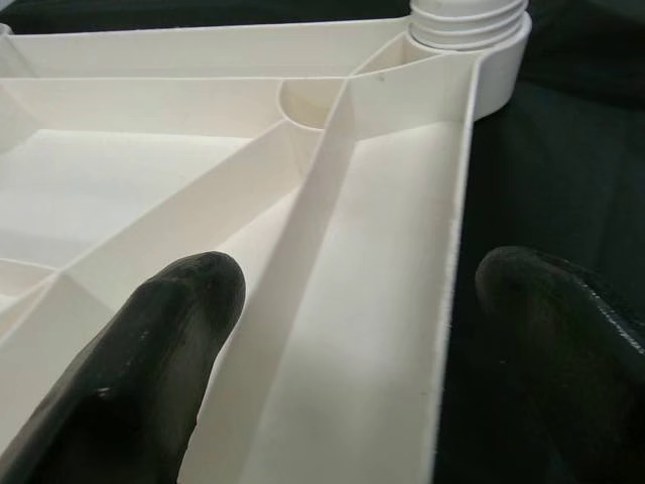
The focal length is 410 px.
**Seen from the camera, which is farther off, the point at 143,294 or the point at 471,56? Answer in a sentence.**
Comparing how far the point at 143,294 and the point at 471,56 are from the camera, the farther is the point at 471,56.

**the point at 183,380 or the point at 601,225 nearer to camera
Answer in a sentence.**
Of the point at 183,380 and the point at 601,225, nearest the camera position is the point at 183,380.

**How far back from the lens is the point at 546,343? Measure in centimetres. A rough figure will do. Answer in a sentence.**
The distance between the camera and the point at 546,343 comes out to 8 cm.

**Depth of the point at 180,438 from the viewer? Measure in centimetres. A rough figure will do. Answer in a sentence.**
The z-distance from the camera to the point at 180,438 is 7 cm.

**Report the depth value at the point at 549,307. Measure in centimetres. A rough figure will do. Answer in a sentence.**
The depth of the point at 549,307 is 7 cm.

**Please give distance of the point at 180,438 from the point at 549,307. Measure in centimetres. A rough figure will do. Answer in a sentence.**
Measured point to point, the point at 180,438 and the point at 549,307 are 7 cm apart.

